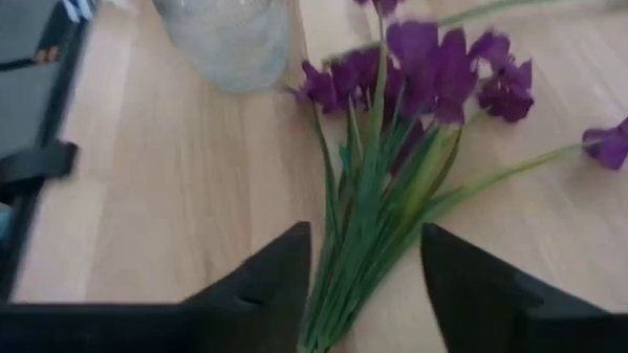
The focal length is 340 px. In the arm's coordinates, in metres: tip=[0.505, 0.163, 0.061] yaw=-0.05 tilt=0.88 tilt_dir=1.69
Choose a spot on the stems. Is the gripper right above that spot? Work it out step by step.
Stems: pixel (361, 222)
Going straight down, the gripper lands at: (383, 274)
Offset right in the image ≈ -0.008 m
Offset up in the image ≈ 0.022 m
Image right, in the arm's axes = (cos(yaw), sin(yaw)) = (cos(-0.05), sin(-0.05)) = (0.999, -0.050)
Image up, in the arm's axes = (-sin(yaw), cos(yaw)) = (0.050, 0.999)
Move = offset right × image right + offset up × image up = -0.008 × (0.999, -0.050) + 0.022 × (0.050, 0.999) = (-0.007, 0.022) m
Target = tip + move = (0.505, 0.163) + (-0.007, 0.022) = (0.498, 0.185) m
Distance to move = √((-0.007)² + 0.022²) = 0.023 m
Lined up (within 0.02 m)? 0.023 ≥ 0.02, so no
